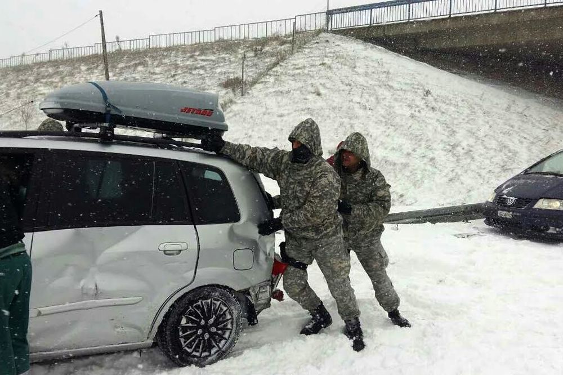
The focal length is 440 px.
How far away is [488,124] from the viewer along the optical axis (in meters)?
14.7

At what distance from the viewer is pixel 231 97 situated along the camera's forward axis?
1889cm

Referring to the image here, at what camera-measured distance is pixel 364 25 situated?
71.1ft

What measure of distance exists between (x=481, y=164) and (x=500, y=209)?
5954 mm

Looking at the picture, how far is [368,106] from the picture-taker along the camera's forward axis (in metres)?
16.3

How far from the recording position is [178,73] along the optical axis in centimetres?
2286

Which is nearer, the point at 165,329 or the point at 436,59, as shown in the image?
the point at 165,329

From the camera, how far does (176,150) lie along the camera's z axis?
3400mm

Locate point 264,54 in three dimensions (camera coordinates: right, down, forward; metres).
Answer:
(-0.88, -6.85, 22.73)

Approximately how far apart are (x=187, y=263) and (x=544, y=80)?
20.5 metres

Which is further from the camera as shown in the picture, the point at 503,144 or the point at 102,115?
the point at 503,144

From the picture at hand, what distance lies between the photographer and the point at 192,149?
3545mm

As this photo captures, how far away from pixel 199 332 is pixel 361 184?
1.93 metres

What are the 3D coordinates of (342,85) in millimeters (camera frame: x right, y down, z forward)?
(2449, -4097, 17719)

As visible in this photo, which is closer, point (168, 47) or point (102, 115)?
point (102, 115)

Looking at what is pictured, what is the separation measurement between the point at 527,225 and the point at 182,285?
6.04 m

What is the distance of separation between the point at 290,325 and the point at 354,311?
69 centimetres

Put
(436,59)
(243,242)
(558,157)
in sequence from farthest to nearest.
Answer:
(436,59), (558,157), (243,242)

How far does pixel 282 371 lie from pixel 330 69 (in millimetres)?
17026

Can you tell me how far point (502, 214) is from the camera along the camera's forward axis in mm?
7371

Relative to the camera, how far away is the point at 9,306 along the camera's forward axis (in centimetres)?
239

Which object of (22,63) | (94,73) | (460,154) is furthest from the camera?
(22,63)

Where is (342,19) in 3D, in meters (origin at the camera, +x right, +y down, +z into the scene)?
(3.09, -8.56, 22.59)
